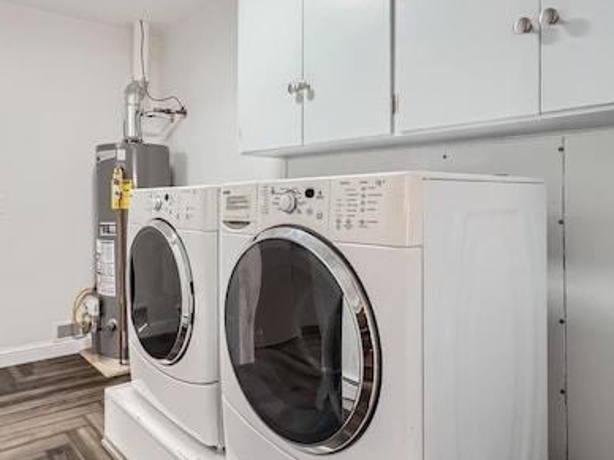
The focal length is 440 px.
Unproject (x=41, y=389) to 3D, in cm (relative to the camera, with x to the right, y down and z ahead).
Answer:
(-150, 90, 236)

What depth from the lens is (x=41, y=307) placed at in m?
2.79

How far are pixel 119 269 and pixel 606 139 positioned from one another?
256 cm

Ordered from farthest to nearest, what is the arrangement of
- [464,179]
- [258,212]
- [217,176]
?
[217,176] → [258,212] → [464,179]

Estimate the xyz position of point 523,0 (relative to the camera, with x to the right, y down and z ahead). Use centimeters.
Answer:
(54, -59, 117)

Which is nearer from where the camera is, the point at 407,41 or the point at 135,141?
the point at 407,41

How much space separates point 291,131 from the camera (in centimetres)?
180

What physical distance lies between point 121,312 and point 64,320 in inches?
19.7

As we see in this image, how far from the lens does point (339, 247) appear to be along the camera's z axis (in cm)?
100

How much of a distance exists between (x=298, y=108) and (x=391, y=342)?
111cm

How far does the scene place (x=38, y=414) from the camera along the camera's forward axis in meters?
2.09

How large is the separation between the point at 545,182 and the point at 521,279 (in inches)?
13.9

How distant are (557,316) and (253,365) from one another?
0.93 m

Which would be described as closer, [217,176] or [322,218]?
[322,218]

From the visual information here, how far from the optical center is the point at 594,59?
1.09 meters

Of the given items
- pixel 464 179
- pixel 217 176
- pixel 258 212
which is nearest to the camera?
pixel 464 179

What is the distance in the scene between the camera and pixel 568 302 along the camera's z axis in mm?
1476

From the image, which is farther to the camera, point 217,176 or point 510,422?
point 217,176

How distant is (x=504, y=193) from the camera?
1.15 metres

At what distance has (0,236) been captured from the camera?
2607mm

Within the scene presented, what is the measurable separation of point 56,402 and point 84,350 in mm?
779

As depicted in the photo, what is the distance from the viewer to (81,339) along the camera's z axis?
2.98m

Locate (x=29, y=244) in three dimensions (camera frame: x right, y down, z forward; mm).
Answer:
(-1862, 99, 2728)
